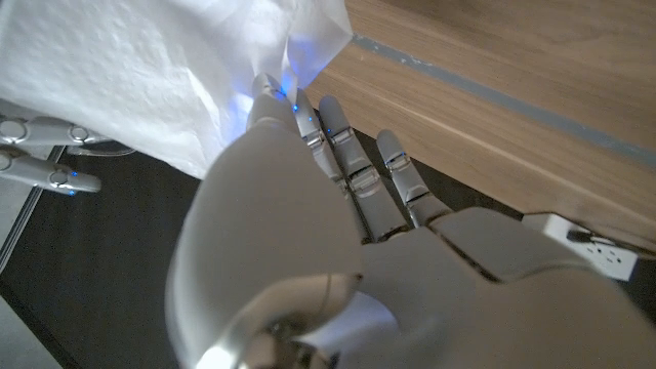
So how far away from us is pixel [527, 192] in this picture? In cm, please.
Approx. 40.0 cm.
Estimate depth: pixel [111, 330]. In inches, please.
Approx. 23.3 in.
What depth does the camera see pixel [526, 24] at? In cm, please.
Approx. 18.6 cm.
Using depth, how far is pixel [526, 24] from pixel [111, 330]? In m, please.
Approx. 0.941 m.
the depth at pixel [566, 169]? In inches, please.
Approx. 12.0 in.
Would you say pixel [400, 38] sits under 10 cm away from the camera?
No.
